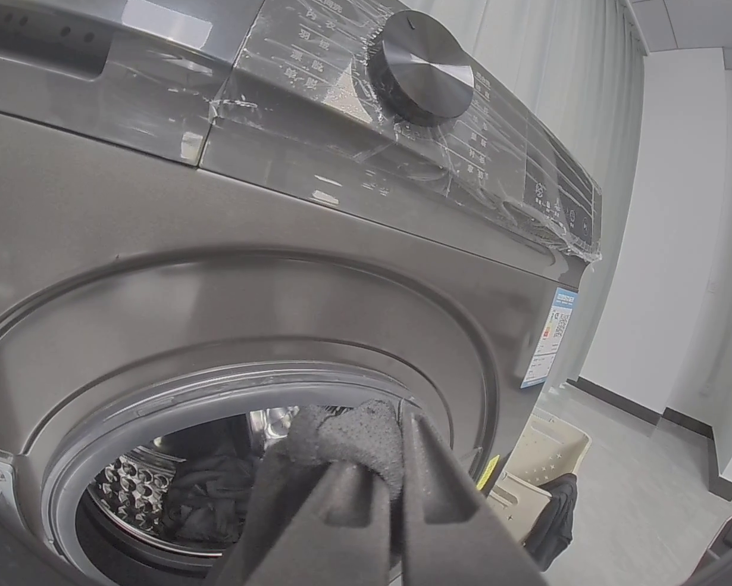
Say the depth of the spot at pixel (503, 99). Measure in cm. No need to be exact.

It's about 17 centimetres away.

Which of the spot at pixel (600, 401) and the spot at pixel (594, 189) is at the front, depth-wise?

The spot at pixel (594, 189) is closer.

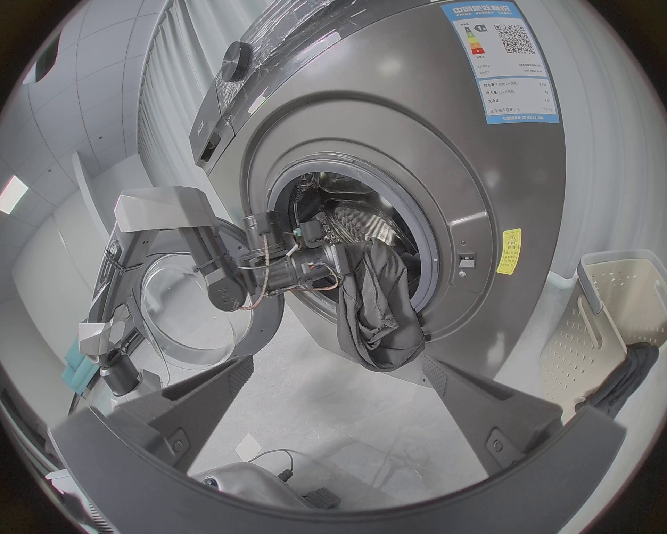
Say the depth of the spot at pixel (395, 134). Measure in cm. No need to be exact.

It's about 14 centimetres away.

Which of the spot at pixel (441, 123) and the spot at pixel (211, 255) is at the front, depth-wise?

The spot at pixel (441, 123) is closer.

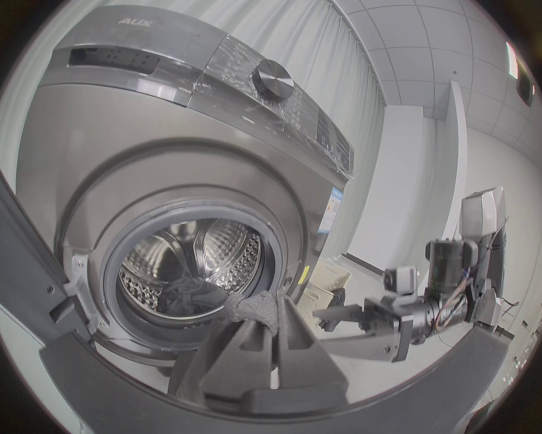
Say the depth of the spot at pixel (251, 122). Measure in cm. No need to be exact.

It's about 16 centimetres away.

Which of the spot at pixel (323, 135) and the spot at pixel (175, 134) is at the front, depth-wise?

The spot at pixel (175, 134) is closer.

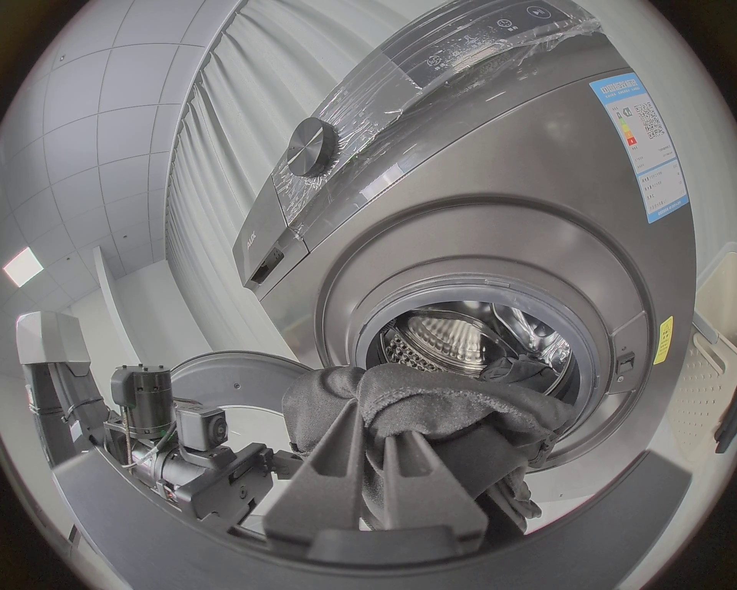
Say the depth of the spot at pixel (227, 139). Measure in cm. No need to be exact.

It's about 89 centimetres away.

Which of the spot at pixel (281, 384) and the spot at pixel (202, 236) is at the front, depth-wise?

The spot at pixel (281, 384) is closer.

